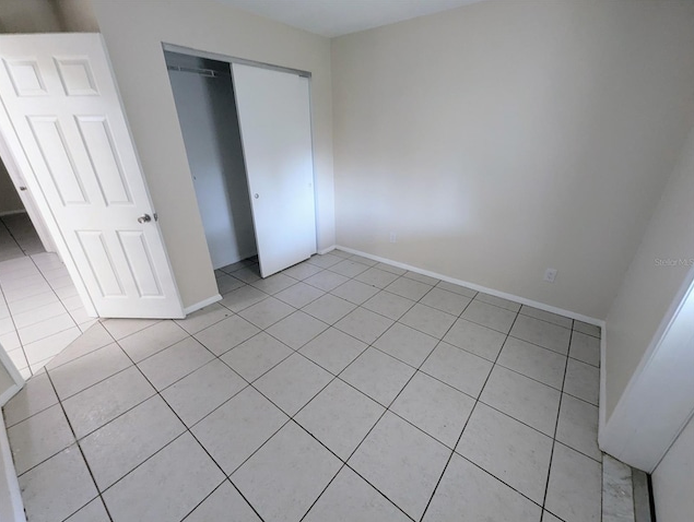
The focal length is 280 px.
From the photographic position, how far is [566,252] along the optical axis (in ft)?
7.51

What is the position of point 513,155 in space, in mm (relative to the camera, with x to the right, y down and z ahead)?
(1369, -869, 2297)

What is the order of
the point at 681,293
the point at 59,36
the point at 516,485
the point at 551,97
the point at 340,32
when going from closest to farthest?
1. the point at 681,293
2. the point at 516,485
3. the point at 59,36
4. the point at 551,97
5. the point at 340,32

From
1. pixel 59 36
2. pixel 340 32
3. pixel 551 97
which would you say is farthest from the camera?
pixel 340 32

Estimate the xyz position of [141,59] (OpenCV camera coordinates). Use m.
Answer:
(-1.35, -1.33, 1.83)

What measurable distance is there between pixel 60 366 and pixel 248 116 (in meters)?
2.41

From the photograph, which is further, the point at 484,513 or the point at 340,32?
the point at 340,32

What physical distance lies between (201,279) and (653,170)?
3.49 meters

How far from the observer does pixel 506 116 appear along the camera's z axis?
2242 millimetres

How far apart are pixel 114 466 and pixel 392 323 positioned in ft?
6.24

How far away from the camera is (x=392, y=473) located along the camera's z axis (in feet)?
4.34

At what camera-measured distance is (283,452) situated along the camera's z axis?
1.40 meters

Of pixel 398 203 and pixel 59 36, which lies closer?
pixel 59 36

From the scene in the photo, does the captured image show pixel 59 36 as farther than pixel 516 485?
Yes

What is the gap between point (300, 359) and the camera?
1994 millimetres

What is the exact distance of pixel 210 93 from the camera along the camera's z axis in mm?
2820

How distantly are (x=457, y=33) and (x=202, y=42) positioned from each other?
2.00 m

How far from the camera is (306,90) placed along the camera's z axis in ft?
9.77

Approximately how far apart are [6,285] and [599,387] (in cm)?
543

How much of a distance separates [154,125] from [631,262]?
3.59 metres

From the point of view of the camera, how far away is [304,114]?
302 cm

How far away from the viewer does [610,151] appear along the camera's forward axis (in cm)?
193

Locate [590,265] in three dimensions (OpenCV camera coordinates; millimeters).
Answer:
(1939, 39, 2215)
